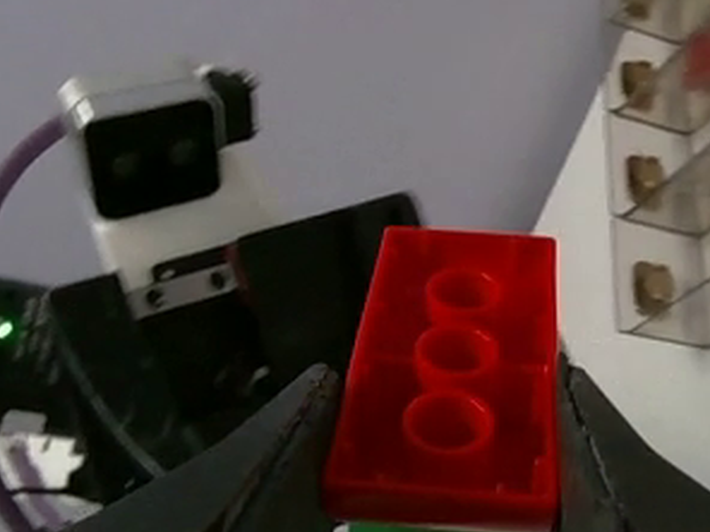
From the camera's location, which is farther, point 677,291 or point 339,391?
point 677,291

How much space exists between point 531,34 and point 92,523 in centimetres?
75.4

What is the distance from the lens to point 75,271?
0.88m

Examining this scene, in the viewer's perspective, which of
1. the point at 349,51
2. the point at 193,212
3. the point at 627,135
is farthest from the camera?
the point at 349,51

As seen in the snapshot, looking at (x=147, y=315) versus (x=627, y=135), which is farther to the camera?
(x=627, y=135)

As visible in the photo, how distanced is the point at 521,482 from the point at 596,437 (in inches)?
0.95

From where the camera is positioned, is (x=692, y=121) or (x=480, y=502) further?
(x=692, y=121)

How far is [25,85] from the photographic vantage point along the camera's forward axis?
2.570 feet

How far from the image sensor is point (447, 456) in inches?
5.01

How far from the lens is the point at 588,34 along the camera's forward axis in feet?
2.60

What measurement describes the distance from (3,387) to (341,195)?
53.5 cm

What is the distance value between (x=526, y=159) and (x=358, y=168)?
0.15m

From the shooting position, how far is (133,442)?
261mm

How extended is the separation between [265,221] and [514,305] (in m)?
0.18

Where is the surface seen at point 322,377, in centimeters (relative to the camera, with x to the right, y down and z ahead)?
(-0.4, 1.6, 13.8)

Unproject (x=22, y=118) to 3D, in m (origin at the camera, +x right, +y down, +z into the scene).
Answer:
(-0.263, -0.118, 0.798)

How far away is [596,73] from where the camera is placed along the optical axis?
31.96 inches

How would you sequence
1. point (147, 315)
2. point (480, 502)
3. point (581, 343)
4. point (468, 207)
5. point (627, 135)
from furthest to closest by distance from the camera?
1. point (468, 207)
2. point (581, 343)
3. point (627, 135)
4. point (147, 315)
5. point (480, 502)

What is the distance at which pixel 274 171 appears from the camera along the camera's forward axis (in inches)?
33.09

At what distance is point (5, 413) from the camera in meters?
0.35

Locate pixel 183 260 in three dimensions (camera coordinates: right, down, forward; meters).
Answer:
(-0.053, -0.002, 0.310)

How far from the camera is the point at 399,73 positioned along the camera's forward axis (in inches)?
31.49

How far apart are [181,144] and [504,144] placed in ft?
1.90
